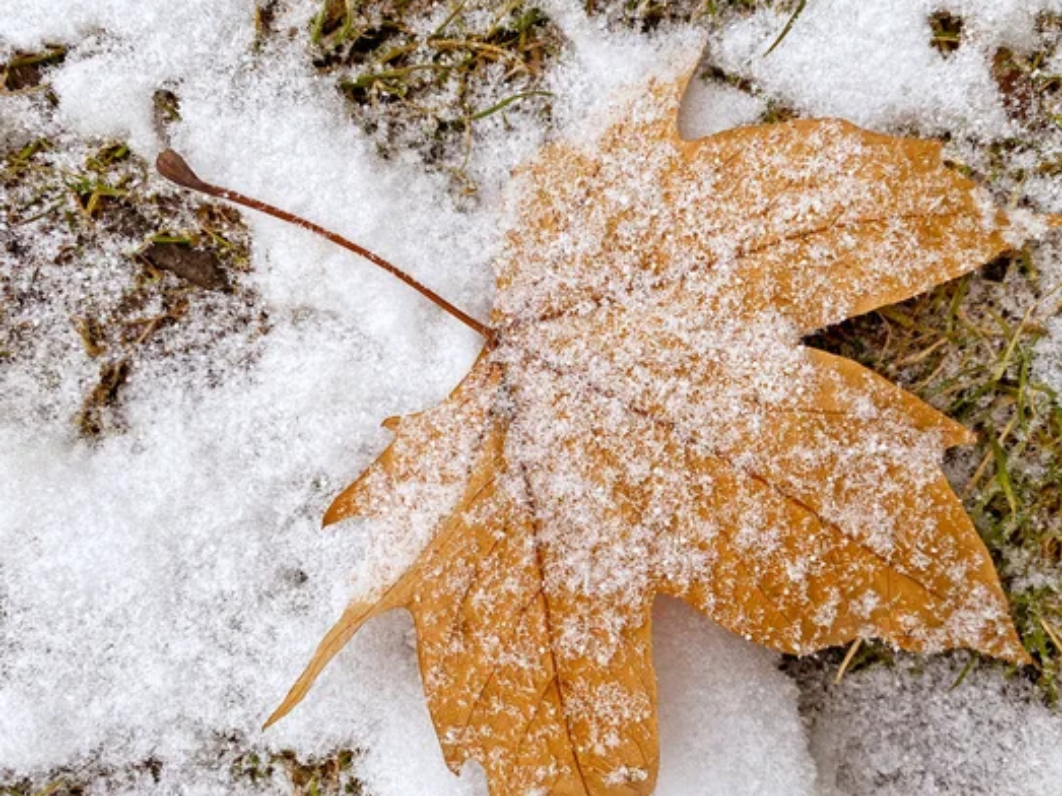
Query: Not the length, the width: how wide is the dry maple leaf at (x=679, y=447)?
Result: Just about 14.9 centimeters.
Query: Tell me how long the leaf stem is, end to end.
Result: Best guess, 7.3 centimeters.
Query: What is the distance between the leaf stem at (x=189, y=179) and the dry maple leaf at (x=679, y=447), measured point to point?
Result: Looks like 11.1 centimeters.
